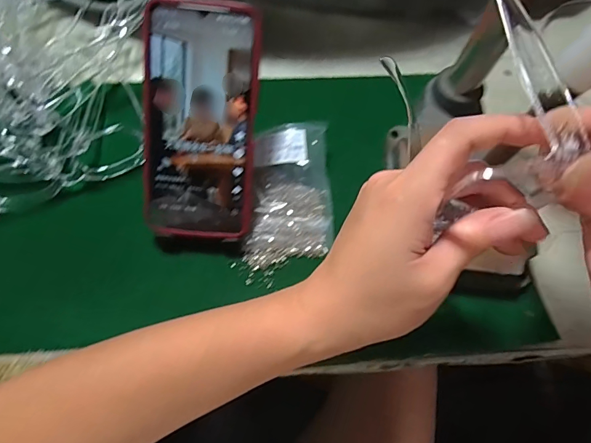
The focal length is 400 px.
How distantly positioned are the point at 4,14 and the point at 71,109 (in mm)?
107

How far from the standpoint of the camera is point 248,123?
28.8 centimetres

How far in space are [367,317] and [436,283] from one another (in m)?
0.035

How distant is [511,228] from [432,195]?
0.157 feet

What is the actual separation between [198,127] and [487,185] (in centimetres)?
19.6

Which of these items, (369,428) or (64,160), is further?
(369,428)

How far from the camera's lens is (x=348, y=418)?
0.491 metres

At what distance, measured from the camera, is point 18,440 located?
19.9cm

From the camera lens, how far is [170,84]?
0.279 meters

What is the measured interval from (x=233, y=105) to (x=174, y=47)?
0.056 meters

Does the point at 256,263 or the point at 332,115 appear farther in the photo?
the point at 332,115

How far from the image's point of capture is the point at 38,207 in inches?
13.02

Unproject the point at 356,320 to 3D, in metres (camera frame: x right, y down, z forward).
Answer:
(0.029, 0.047, 0.192)

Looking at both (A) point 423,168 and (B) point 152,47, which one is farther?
(B) point 152,47

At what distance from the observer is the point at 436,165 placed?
0.177 metres

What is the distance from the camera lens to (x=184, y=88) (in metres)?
0.280

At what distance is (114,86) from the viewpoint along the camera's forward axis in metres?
0.381

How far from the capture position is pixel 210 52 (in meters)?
0.272

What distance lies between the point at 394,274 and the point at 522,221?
6.9 cm

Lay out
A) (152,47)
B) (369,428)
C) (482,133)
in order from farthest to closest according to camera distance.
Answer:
(369,428), (152,47), (482,133)

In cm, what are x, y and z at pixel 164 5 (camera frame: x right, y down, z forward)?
(-9.0, -14.8, 26.2)

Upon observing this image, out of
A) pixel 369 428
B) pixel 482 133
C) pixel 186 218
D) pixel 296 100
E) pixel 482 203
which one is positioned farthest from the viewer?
pixel 369 428

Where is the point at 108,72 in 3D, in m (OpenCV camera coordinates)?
(-0.181, -0.144, 0.374)
